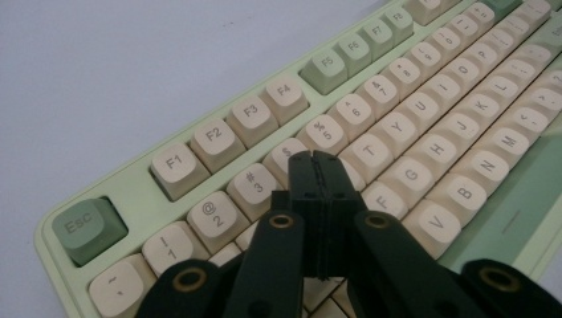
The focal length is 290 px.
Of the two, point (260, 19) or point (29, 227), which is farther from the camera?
point (260, 19)

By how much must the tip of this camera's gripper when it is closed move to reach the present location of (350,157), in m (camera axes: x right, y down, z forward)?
(0.020, -0.008, 0.008)

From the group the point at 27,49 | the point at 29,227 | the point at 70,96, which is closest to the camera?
the point at 29,227

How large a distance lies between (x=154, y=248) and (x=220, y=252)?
0.89 inches

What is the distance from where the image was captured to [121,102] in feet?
0.586

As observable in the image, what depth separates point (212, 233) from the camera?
0.102m

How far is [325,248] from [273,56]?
0.517 ft

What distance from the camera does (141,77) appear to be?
0.190 metres

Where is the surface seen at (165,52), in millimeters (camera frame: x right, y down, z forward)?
(-82, -76, 202)

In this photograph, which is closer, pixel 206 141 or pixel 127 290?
pixel 127 290

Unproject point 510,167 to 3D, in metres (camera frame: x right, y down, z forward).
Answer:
(0.099, 0.004, 0.123)

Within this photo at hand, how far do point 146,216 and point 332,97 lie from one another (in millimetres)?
99

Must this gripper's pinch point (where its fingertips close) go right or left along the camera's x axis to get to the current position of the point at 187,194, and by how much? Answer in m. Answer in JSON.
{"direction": "left", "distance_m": 0.047}

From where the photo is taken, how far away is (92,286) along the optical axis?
9.2cm

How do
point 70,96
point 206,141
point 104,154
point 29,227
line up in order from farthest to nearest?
1. point 70,96
2. point 104,154
3. point 29,227
4. point 206,141

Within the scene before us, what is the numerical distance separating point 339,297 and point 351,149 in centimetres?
5.8

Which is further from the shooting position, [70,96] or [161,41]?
[161,41]

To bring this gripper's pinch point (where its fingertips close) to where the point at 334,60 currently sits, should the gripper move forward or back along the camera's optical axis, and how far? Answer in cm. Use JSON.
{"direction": "forward", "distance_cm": 2.9}

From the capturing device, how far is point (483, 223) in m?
0.111

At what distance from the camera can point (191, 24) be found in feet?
0.716

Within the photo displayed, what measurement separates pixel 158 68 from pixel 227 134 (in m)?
0.109

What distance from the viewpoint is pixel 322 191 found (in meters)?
0.079

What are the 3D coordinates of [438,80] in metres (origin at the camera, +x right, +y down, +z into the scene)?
(0.079, -0.040, 0.145)

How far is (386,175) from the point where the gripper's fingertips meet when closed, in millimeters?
35

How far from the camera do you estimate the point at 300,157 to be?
0.308 ft

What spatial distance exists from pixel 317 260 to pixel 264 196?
0.130ft

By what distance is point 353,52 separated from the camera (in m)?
0.146
